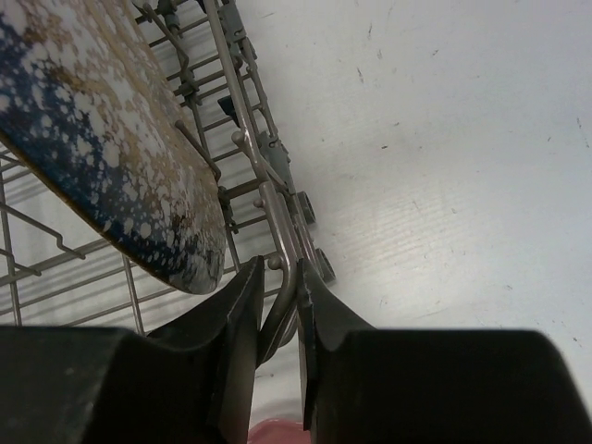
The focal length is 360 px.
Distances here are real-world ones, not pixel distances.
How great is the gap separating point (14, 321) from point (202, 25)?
1.083ft

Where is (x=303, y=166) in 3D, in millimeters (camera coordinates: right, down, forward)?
(6, -51, 306)

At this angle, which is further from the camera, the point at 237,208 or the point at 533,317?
the point at 237,208

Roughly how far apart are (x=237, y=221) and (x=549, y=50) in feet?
0.932

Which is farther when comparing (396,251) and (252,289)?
(396,251)

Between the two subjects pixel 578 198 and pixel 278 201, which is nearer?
pixel 278 201

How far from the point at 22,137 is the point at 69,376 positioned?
5.9 centimetres

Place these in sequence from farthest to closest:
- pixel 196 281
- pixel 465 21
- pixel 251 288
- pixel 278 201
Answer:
pixel 465 21
pixel 278 201
pixel 196 281
pixel 251 288

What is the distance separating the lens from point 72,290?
332mm

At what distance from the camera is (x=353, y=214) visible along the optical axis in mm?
290

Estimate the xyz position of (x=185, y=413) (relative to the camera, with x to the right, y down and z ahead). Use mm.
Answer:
(-15, 26, 50)

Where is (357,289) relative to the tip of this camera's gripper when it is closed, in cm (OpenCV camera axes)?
(5.3, 3.1, 13.0)

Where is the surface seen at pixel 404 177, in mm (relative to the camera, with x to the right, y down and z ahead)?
(86, -40, 287)

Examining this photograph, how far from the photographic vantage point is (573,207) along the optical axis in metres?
0.258

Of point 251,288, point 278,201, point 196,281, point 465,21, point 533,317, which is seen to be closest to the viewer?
point 251,288

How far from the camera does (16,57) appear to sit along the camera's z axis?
0.072 m

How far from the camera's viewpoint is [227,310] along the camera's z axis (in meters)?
0.090

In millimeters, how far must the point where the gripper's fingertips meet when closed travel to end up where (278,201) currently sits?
30

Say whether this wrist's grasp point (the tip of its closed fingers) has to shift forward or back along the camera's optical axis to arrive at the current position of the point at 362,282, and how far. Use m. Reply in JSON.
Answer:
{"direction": "forward", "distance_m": 0.130}

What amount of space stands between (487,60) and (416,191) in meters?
0.122

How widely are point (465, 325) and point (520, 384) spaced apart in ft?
0.839

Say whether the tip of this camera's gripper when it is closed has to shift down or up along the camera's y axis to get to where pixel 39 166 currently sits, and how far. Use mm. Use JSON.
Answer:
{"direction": "up", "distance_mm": 29}

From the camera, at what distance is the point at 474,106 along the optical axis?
285mm

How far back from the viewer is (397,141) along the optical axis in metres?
0.293

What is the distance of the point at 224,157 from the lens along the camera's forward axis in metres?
0.319

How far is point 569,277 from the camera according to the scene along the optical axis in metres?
0.250
